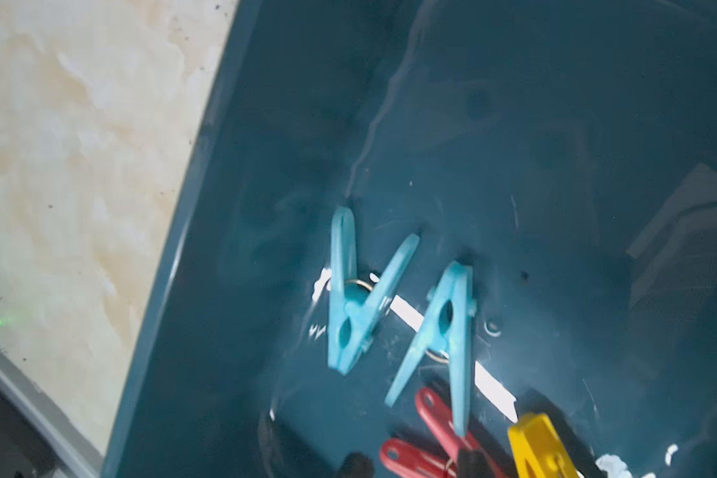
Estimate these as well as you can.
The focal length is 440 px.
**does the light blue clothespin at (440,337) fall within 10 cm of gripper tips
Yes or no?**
yes

